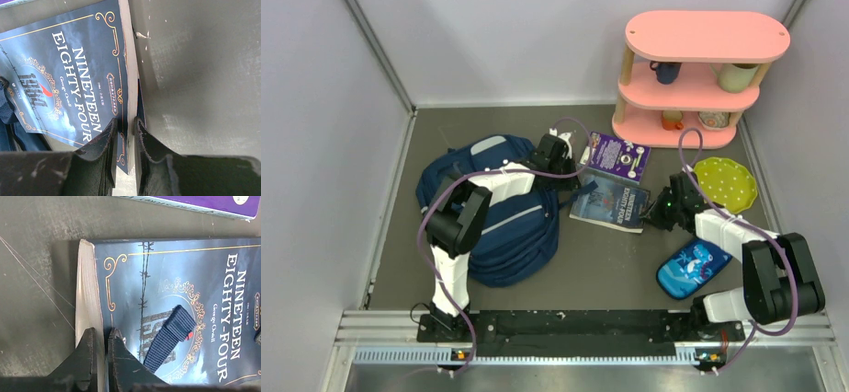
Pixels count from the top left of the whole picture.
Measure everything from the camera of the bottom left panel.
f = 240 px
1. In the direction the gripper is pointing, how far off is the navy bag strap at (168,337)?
0.016 m
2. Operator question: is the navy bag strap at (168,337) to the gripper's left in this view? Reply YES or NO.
NO
